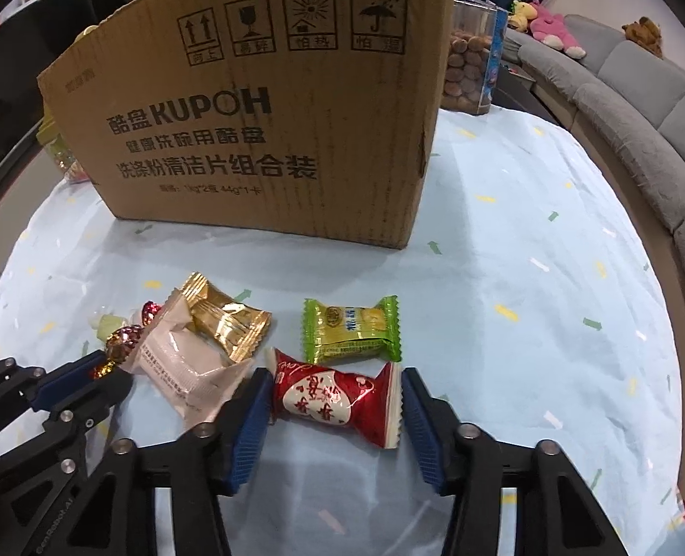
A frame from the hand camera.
[request] The red wrapped snack seen at (336, 396) — depth? Measure in inches. Just the number.
[reply] 4.1
[request] How far is it from the red wrapped snack seen at (336, 396) over to the spot at (173, 388)? Measure in inches. Just the number.
[reply] 2.7
[request] What is the distance between the camera and the green packet seen at (351, 330)? Measure in inches. Just the number.
[reply] 5.0
[request] Distance of the spot at (311, 78) from the lens? Measure in inches. Just the number.
[reply] 3.4
[request] Tell me which of the spot at (173, 388) and the spot at (495, 221) is more distant from the lens.
[reply] spot at (495, 221)
[request] Measure the spot at (495, 221) to the green packet seen at (351, 330), straight line. Measure in inches. Just the number.
[reply] 5.0
[request] Tell me how far into the scene the spot at (567, 354) sits, measured from the camera. Measure in inches. Just the number.
[reply] 4.9
[request] As seen in the photo, which lies farther from the camera: the spot at (109, 395) or the spot at (191, 174)?
[reply] spot at (191, 174)
